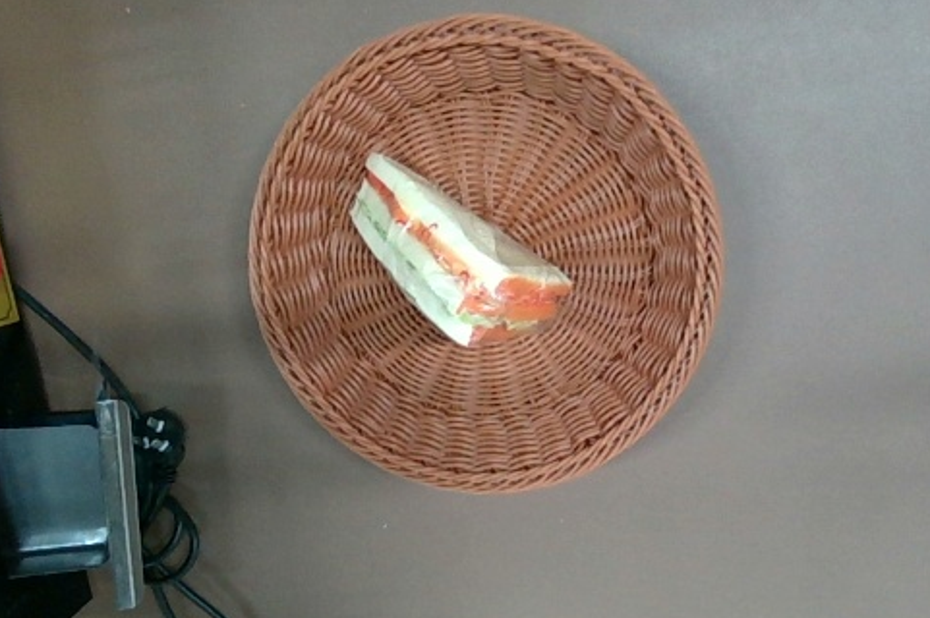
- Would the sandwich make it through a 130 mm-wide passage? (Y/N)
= Y.
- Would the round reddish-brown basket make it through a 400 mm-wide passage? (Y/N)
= Y.
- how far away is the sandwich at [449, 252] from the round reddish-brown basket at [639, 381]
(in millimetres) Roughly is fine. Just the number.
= 156
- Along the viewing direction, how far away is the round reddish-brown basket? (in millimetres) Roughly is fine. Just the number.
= 486
